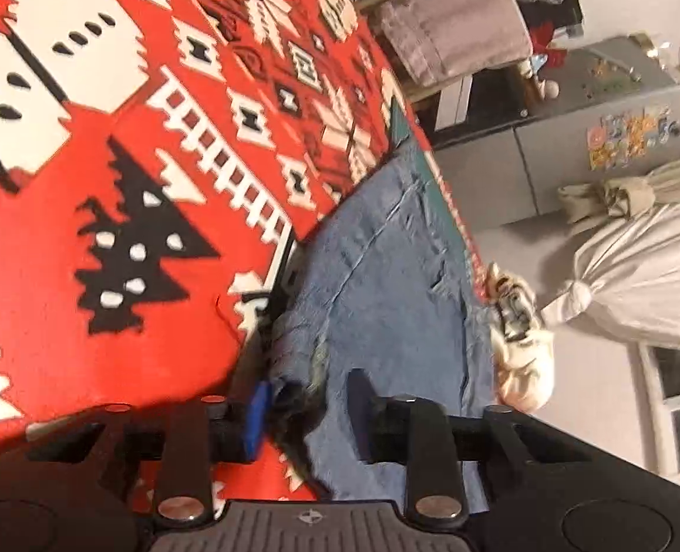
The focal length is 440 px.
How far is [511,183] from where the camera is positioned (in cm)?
177.8

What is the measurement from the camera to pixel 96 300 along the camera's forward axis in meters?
0.112

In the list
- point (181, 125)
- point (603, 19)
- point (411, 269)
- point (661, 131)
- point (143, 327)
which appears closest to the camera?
point (143, 327)

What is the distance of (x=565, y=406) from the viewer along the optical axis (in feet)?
4.699

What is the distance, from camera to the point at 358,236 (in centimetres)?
26.3

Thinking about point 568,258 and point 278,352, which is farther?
point 568,258

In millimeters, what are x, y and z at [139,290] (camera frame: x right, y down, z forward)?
(-63, 4, 127)

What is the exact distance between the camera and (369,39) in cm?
46.1

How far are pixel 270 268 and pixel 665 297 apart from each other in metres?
1.719

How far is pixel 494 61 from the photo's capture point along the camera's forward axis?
1.064 meters

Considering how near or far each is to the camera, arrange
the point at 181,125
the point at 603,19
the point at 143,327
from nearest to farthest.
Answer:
1. the point at 143,327
2. the point at 181,125
3. the point at 603,19

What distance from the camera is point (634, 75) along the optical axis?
1.401m

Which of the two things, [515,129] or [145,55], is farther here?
[515,129]

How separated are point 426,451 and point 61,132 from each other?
13.0cm

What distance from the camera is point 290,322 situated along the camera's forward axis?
0.175 metres

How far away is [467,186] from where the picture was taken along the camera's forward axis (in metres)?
1.829

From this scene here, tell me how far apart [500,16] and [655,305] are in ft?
3.846

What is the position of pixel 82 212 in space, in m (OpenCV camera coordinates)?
(-0.076, -0.019, 0.112)

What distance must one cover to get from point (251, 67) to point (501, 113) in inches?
65.06

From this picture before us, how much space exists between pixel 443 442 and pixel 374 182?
24.7cm

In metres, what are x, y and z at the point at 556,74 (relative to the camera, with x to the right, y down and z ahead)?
(0.966, -0.883, 1.609)

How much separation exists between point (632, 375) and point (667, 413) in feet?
0.725
